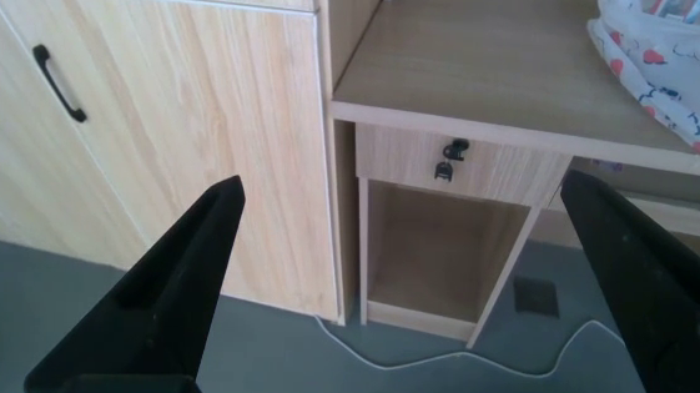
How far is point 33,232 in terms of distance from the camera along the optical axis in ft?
3.465

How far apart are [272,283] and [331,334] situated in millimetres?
225

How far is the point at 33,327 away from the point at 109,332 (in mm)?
1234

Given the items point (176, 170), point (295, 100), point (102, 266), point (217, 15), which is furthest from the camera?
point (102, 266)

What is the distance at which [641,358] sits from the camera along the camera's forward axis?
0.092 meters

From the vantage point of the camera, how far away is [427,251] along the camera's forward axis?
104.7 cm

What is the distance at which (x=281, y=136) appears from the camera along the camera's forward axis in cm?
60.9

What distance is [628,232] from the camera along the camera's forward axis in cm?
9.7

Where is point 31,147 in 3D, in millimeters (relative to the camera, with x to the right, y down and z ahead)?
(-589, -90, 784)

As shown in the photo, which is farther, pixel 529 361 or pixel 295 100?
pixel 529 361

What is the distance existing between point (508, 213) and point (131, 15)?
0.682 m

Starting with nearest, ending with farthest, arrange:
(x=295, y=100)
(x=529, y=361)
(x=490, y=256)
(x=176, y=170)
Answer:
(x=295, y=100) → (x=176, y=170) → (x=490, y=256) → (x=529, y=361)

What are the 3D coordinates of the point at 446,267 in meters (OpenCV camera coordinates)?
(0.240, 0.177, 1.019)

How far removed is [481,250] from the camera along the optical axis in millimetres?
1029

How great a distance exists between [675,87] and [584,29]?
0.228m

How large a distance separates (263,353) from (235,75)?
2.310 feet

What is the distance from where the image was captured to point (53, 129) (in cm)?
72.6

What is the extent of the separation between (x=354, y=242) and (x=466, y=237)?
13.66 inches

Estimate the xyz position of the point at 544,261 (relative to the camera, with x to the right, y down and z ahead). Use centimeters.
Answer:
(55.3, 18.4, 115.1)

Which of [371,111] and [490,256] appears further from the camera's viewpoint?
[490,256]

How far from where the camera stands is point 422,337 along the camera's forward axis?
1026 mm

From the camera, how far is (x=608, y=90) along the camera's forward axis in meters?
0.563

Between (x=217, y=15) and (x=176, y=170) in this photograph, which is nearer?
(x=217, y=15)
